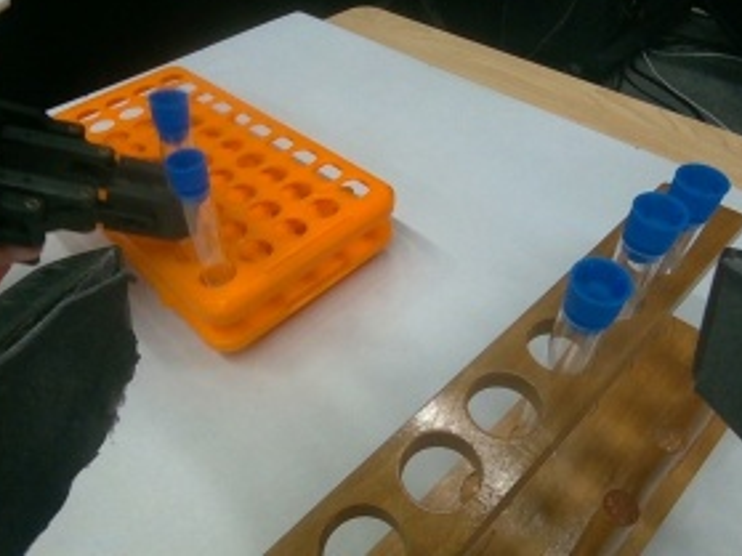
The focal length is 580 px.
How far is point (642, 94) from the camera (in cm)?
163.4
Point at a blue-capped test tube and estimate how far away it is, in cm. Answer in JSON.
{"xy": [187, 163], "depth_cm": 23.6}
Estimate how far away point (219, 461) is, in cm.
25.9
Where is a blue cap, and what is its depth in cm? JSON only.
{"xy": [599, 291], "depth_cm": 16.0}
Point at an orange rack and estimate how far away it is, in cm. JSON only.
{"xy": [304, 208], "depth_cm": 31.0}
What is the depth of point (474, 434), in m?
0.168
